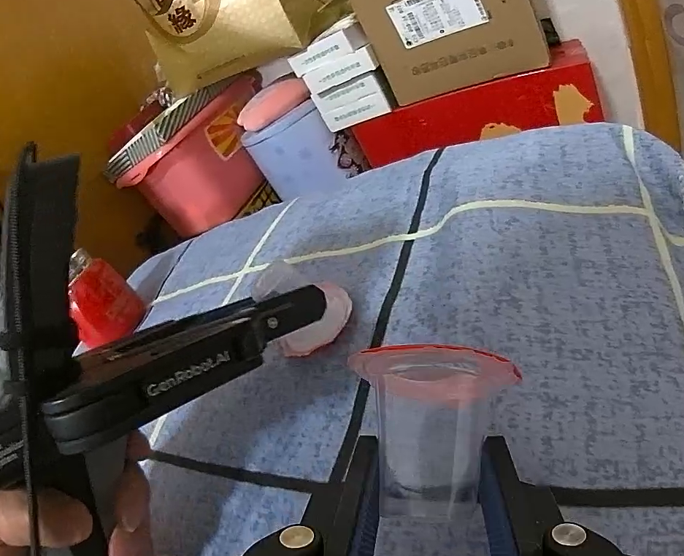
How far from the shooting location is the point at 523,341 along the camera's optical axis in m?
0.172

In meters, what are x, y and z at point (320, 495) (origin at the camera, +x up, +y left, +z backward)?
(-0.047, 0.006, -0.090)

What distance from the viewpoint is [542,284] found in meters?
0.192

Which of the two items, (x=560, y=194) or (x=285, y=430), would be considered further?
(x=560, y=194)

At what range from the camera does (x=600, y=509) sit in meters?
0.108

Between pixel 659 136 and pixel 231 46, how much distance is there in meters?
0.765

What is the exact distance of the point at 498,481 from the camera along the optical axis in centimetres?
8.8

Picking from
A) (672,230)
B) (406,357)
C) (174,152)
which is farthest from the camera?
(174,152)

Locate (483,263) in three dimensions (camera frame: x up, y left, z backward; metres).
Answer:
(0.008, -0.072, -0.222)

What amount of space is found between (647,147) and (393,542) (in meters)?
0.286

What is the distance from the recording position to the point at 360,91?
26.41 inches

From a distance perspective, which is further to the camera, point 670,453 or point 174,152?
point 174,152

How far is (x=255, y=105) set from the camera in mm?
794

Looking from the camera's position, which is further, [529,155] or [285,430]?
[529,155]

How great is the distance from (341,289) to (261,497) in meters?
0.126

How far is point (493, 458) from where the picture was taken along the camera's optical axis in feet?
0.317

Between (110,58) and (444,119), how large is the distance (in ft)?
2.489

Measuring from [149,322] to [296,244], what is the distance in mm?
186

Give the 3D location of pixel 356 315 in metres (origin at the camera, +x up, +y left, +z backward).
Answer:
(-0.021, -0.008, -0.250)

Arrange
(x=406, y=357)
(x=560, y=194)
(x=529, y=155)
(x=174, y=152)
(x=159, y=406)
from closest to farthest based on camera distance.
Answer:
(x=406, y=357) < (x=159, y=406) < (x=560, y=194) < (x=529, y=155) < (x=174, y=152)

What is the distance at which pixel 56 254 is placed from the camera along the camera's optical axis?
131 millimetres

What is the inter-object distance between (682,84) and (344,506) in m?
1.168

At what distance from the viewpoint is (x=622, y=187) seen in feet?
0.747
